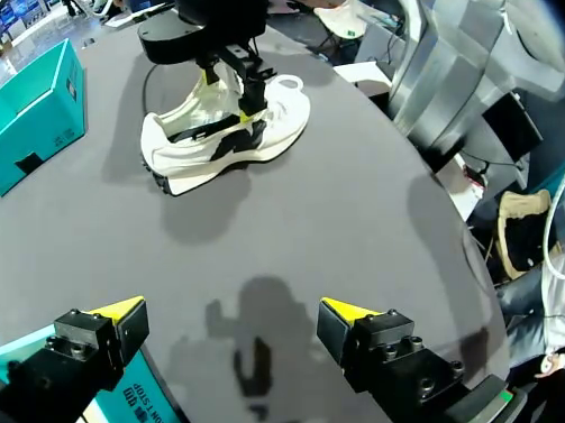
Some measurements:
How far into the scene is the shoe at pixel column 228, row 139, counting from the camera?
approximately 30.6cm
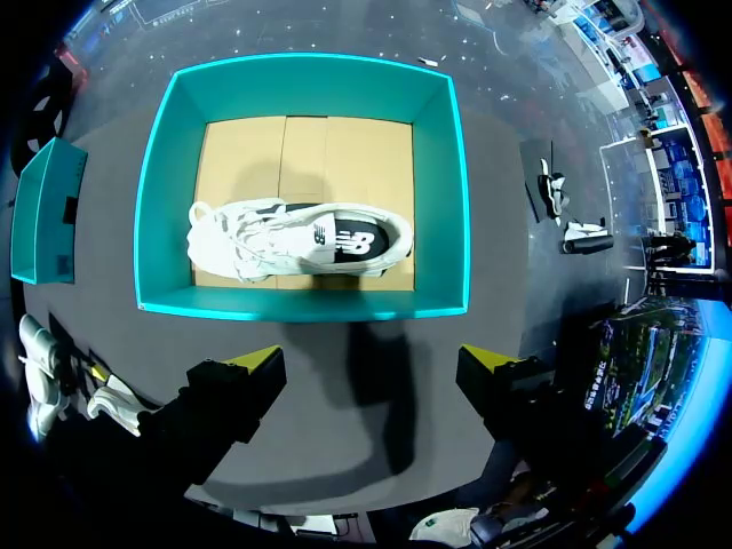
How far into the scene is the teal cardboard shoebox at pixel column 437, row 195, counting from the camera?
approximately 29.7cm
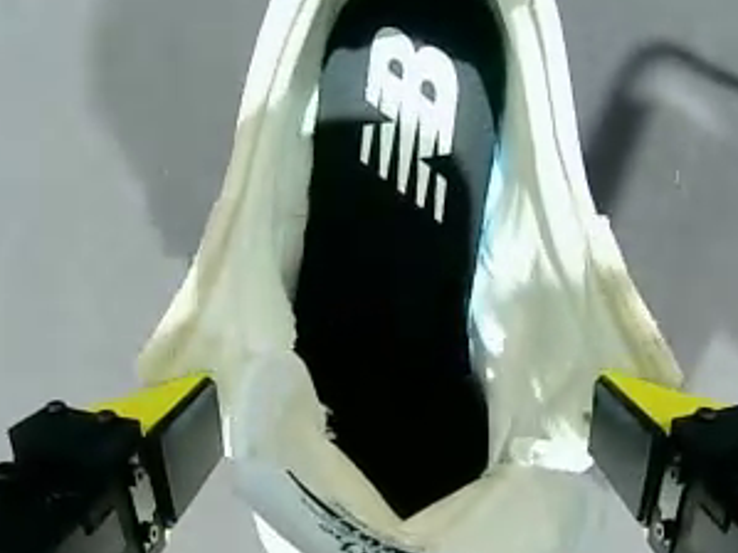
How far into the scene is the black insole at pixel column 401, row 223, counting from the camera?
approximately 16.5cm
